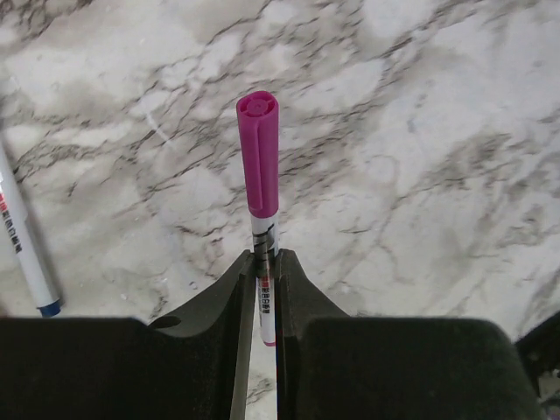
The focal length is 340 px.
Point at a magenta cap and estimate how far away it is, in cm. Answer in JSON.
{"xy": [257, 108], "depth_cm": 9.4}
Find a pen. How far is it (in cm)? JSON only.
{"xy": [12, 207], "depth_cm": 17.0}
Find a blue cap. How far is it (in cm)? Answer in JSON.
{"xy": [51, 310], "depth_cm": 18.0}
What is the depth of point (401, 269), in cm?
27.5
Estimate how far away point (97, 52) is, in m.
0.177
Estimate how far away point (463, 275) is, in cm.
30.3
